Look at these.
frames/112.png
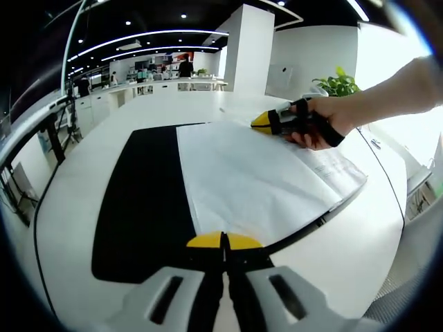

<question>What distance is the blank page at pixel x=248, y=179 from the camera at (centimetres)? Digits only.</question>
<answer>18</answer>
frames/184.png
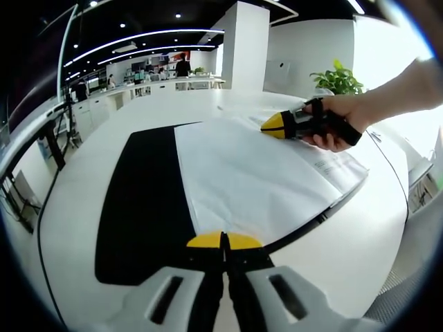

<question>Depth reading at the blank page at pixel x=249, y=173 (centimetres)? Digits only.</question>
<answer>19</answer>
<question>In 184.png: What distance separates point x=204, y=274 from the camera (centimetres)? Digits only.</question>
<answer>6</answer>
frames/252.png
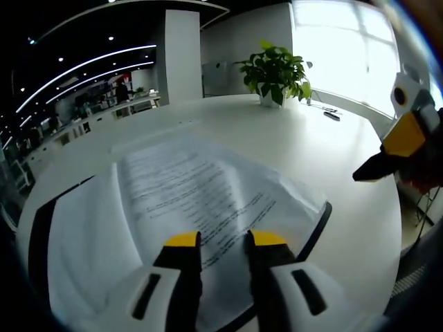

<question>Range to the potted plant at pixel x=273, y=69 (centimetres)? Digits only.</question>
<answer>53</answer>
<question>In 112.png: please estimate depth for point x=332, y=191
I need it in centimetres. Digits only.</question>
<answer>17</answer>
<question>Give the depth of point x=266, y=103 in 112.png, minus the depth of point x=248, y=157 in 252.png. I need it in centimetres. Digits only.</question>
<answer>45</answer>
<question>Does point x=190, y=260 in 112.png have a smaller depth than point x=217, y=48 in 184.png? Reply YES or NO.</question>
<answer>YES</answer>
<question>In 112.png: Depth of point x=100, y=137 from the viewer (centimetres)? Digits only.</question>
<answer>27</answer>
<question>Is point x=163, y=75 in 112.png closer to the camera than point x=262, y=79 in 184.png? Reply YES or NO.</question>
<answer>NO</answer>
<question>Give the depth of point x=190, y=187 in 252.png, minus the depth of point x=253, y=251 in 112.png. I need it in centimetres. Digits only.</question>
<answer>10</answer>
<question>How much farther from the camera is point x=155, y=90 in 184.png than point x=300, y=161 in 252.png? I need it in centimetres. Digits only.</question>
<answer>161</answer>
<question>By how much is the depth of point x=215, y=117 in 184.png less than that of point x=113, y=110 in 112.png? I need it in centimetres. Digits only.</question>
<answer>145</answer>
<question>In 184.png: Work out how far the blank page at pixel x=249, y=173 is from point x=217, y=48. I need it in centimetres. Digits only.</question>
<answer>744</answer>
